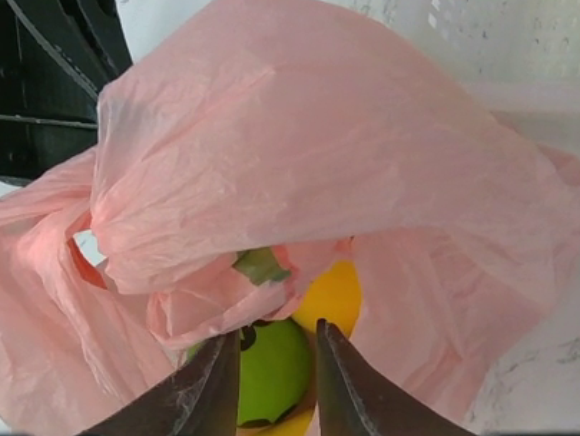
From the lens, the glossy green plastic fruit located at 269,372 is about 13.2 inches away.
From the lens, the spot at pixel 40,210 is about 5.8 inches away.
From the lens, the spot at pixel 32,280 is about 5.9 inches away.
From the lens, the spot at pixel 146,257 is about 4.5 inches away.
